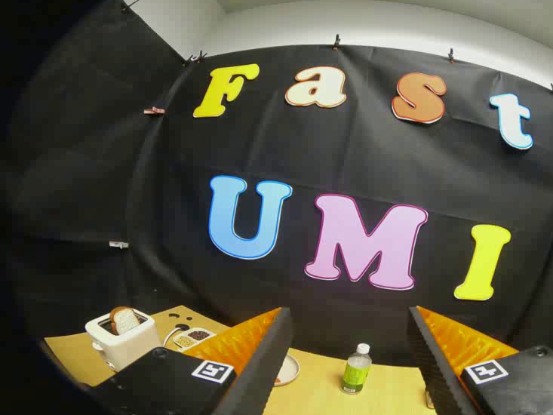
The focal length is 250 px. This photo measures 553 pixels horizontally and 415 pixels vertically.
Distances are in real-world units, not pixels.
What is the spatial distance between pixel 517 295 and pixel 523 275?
9.0 centimetres

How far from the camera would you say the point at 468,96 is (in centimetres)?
62.2

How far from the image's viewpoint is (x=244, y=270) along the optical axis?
2.940 feet

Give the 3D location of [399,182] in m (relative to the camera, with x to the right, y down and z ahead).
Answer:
(0.383, -0.092, 0.706)

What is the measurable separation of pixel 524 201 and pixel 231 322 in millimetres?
1247

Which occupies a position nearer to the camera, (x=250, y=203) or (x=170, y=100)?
(x=250, y=203)

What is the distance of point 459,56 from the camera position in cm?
66.3

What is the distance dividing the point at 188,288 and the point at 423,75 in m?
1.41

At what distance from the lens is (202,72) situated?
44.88 inches

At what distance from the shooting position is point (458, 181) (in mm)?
631

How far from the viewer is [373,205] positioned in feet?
2.40

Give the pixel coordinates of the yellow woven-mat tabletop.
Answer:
(320, 413)

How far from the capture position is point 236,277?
35.78 inches

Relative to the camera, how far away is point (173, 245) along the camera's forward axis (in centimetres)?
105.7

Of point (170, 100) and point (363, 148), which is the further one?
point (170, 100)

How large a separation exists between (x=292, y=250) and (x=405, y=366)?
0.66m

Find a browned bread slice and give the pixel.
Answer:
(124,320)

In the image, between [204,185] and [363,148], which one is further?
[204,185]

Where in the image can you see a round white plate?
[287, 369]

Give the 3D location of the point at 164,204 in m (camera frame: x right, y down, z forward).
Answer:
(-0.544, -0.020, 1.092)
